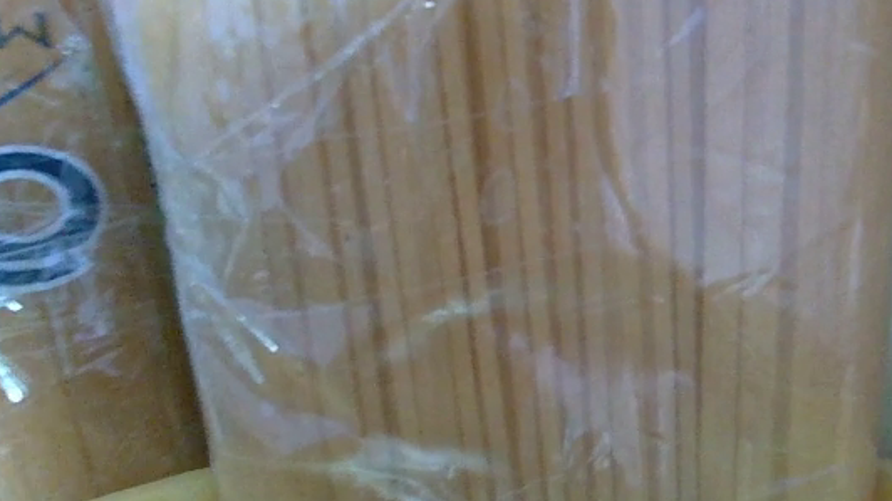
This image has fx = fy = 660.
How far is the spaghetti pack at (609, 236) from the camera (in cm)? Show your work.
Actual span ≈ 7.4 cm
Edges: (168, 236), (891, 236)
Apparent span = 891 − 168 = 723 px
Depth = focal length × actual span ÷ apparent span = 660 × 7.4 ÷ 723 = 6.8 cm
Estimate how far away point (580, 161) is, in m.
0.064
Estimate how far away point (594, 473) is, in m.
0.070
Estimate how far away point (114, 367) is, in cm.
8.3
